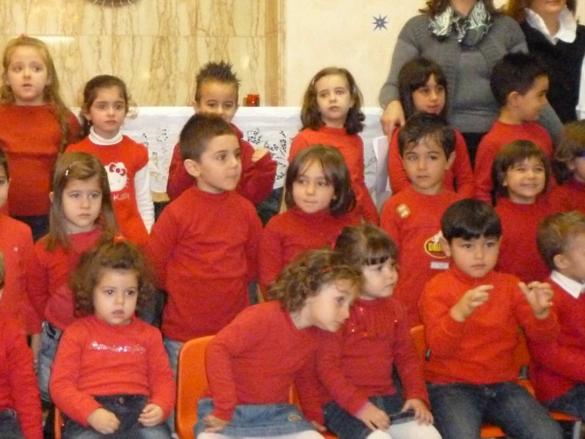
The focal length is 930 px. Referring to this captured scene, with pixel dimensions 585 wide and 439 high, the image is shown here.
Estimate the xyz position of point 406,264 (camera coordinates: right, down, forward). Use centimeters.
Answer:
(45, 17, 377)

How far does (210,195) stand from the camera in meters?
3.60

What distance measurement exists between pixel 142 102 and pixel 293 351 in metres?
5.04

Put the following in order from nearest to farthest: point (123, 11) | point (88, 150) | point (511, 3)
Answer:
point (88, 150)
point (511, 3)
point (123, 11)

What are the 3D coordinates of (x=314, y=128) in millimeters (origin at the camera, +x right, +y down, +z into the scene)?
(98, -409, 4206)

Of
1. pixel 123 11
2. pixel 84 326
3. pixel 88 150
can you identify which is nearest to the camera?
pixel 84 326

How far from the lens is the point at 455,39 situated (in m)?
4.38

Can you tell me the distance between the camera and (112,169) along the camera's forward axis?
12.6 feet

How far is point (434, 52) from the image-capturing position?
4387 mm

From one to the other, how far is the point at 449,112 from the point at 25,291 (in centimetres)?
212

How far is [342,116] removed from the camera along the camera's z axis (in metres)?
4.21

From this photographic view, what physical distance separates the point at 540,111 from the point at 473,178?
51 centimetres

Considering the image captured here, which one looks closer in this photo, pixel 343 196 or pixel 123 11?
pixel 343 196

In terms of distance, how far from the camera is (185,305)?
3.52m

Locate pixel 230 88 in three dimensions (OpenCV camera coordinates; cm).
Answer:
(-28, -60, 426)

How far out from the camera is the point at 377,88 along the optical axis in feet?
25.9

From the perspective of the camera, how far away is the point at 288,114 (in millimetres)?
4655

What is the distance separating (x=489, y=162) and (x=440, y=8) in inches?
31.6

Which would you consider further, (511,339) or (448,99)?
(448,99)

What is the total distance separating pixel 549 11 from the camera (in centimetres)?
469

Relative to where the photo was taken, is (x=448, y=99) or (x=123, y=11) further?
(x=123, y=11)

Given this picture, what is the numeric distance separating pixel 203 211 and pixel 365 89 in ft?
14.9

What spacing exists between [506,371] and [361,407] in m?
0.61
